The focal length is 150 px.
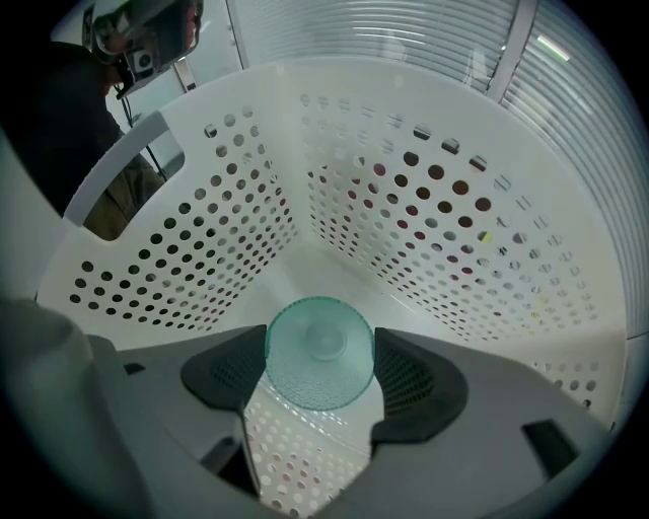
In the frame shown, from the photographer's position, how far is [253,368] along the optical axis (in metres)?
0.073

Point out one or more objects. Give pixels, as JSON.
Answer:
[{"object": "cup", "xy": [319, 349]}, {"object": "basket", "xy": [194, 254]}]

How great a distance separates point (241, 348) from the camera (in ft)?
0.225

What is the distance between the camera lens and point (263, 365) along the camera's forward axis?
0.080m
